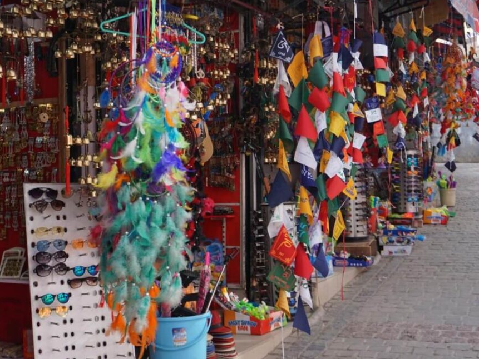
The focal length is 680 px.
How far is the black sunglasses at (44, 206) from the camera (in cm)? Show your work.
Opposite edges: (30, 207), (65, 203)
True size ≈ 22.0 cm
Size in the image = √((65 − 30)² + (207 − 203)²) = 35 px
Distance from the camera = focal length × true size / size in the image = 680 × 22.0 / 35 = 427.4 cm
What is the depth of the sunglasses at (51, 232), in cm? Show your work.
Opposite edges: (32, 232), (67, 229)
True size ≈ 21.4 cm
Size in the image = √((67 − 32)² + (232 − 229)²) = 35 px
Distance from the camera = focal length × true size / size in the image = 680 × 21.4 / 35 = 415.8 cm
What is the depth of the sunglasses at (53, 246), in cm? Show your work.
Opposite edges: (35, 246), (67, 244)
True size ≈ 19.6 cm
Size in the image = √((67 − 35)² + (246 − 244)²) = 32 px
Distance from the camera = focal length × true size / size in the image = 680 × 19.6 / 32 = 416.5 cm
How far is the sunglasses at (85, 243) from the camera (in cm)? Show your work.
Opposite edges: (71, 246), (97, 244)
True size ≈ 16.5 cm
Size in the image = √((97 − 71)² + (246 − 244)²) = 26 px
Distance from the camera = focal length × true size / size in the image = 680 × 16.5 / 26 = 431.5 cm
